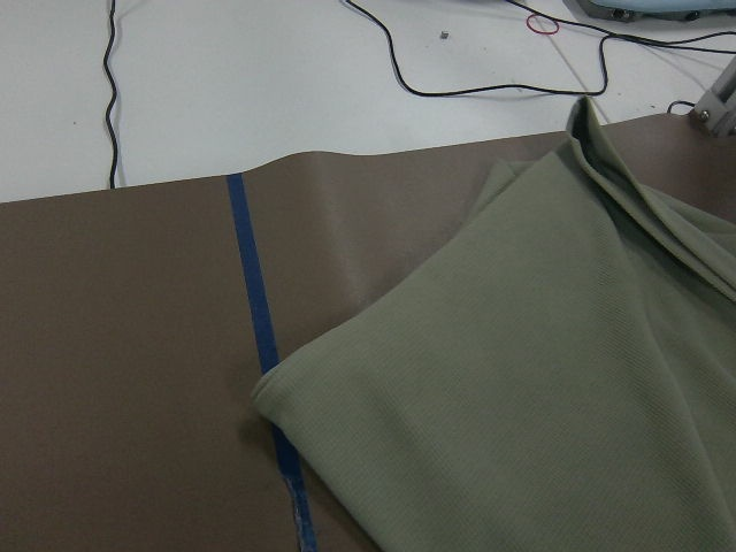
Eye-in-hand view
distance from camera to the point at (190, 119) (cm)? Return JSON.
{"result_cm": 52.3}
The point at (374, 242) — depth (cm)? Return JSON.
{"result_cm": 33.8}
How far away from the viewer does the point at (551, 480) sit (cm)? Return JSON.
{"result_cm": 27.1}
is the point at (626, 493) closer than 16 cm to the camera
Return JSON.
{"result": false}
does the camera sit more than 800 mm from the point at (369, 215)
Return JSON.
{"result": false}
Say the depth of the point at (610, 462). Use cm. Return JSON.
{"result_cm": 27.9}
